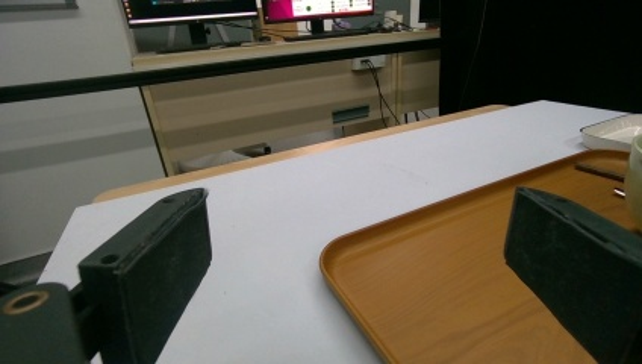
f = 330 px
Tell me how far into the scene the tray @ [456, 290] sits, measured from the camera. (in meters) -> 0.212 meters
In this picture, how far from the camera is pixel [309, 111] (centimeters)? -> 152.4 centimeters
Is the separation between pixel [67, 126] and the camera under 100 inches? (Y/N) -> Y
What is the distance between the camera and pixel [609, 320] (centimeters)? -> 6.5 centimeters
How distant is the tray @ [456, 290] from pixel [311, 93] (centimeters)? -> 136.6 centimeters
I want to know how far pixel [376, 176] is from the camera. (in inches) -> 15.3 inches
